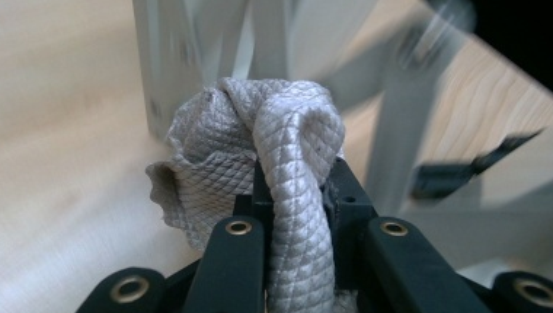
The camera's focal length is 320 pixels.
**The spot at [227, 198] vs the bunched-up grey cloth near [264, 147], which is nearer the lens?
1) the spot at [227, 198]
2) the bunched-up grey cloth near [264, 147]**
2)

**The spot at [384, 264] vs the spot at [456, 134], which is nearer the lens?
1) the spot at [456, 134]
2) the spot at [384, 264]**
2)

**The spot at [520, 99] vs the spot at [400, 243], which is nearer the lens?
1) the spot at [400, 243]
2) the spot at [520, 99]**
1)

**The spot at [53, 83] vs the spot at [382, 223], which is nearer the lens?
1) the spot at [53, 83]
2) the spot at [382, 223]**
2)

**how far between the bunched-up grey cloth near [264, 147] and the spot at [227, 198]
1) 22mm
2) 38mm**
2)

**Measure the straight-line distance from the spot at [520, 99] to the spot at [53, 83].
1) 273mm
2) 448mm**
2)

